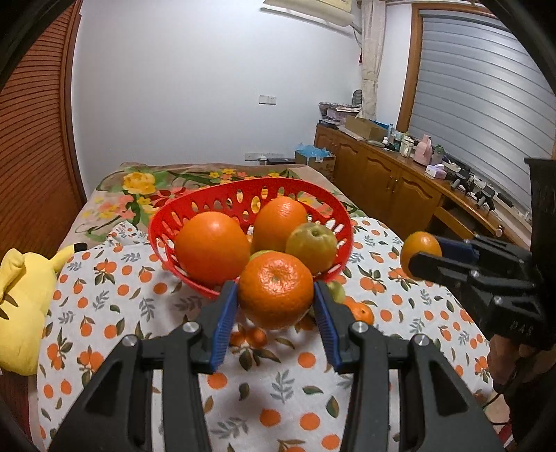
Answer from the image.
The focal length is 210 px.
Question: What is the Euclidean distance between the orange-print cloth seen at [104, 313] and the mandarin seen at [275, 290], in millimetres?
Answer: 262 mm.

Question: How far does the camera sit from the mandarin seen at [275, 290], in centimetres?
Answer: 10.6 cm.

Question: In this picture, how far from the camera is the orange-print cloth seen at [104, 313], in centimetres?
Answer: 20.2 cm.

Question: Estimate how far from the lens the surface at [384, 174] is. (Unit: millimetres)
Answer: 1403 mm.

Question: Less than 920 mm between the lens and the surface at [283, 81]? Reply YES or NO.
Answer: NO.

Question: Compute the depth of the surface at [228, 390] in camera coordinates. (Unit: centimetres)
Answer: 16.8 cm.

